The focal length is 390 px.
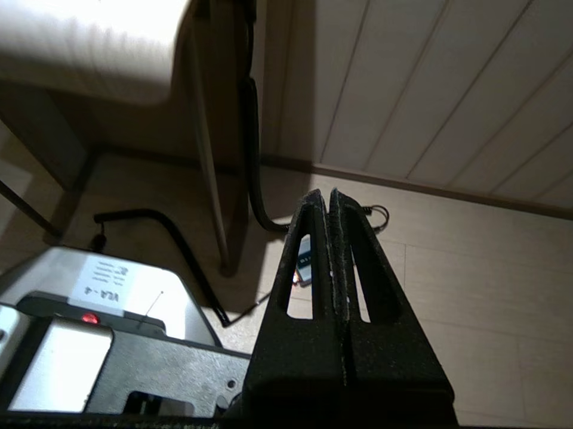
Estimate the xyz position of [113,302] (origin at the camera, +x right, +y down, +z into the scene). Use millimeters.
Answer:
(-318, 162, 711)

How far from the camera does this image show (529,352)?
0.992m

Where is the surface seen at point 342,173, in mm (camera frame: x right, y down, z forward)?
(168, -124, 1153)

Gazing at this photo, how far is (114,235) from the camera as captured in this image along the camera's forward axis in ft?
3.436

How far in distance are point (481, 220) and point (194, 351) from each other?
41.37 inches

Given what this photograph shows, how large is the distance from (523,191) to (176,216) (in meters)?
0.981

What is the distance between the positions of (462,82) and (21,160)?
3.863ft

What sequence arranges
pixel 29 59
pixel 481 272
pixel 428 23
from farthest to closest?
pixel 481 272, pixel 428 23, pixel 29 59

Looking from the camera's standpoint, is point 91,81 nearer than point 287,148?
Yes

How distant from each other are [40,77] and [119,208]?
2.626 feet

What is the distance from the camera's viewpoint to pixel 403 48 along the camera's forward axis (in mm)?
724

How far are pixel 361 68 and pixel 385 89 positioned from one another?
0.077 m

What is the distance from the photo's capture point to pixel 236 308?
1.002 metres

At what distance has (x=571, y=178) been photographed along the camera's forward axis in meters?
0.978

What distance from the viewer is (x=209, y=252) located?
3.452ft

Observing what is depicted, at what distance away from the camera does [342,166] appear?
1128 millimetres

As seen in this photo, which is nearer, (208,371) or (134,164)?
(208,371)

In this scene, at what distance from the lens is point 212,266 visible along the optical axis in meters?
1.039

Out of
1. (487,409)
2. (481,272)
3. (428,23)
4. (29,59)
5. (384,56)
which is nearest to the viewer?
(29,59)

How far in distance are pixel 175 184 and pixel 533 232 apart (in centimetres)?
107.2

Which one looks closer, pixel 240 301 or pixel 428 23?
pixel 428 23

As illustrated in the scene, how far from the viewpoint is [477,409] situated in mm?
929

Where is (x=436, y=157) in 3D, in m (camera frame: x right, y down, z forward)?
(0.396, -0.151, 1.006)
